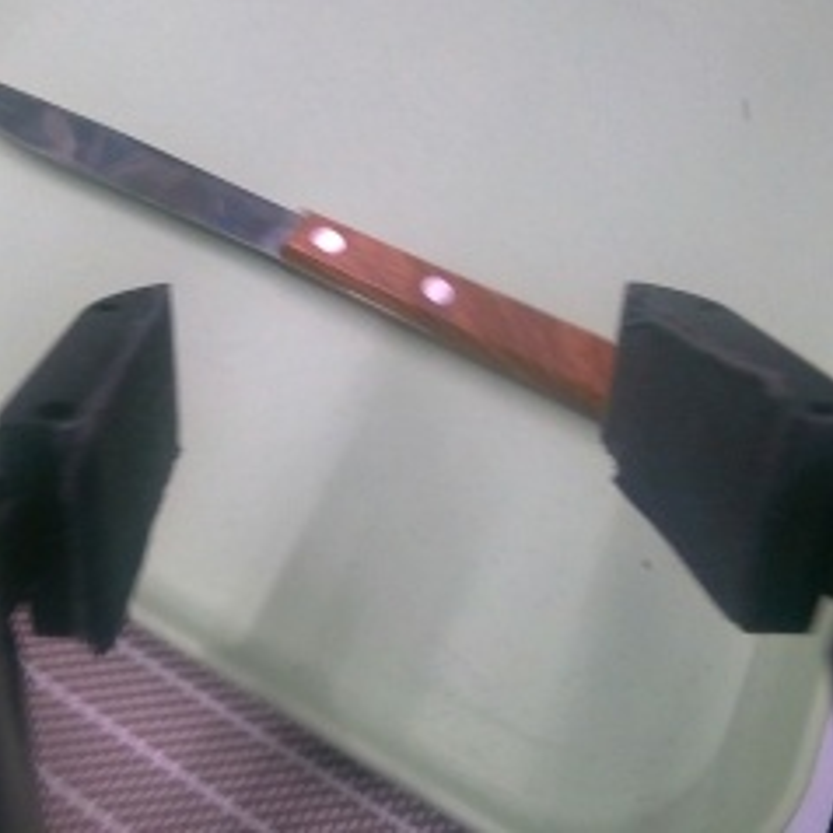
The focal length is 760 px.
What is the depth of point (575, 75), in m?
0.204
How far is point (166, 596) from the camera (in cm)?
14.5
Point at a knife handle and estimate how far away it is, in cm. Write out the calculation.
Pixel: (474, 316)
Edge pixels: (437, 338), (466, 282)
Size in pixels = sqrt((466 - 437)^2 + (338 - 282)^2) = 63 px
Physical size: about 1.4 cm
Distance from the camera = focal length * physical size / size in pixels = 760 * 1.4 / 63 = 16.9 cm
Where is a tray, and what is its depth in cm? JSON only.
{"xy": [719, 145], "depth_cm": 19.4}
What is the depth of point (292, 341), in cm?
17.0
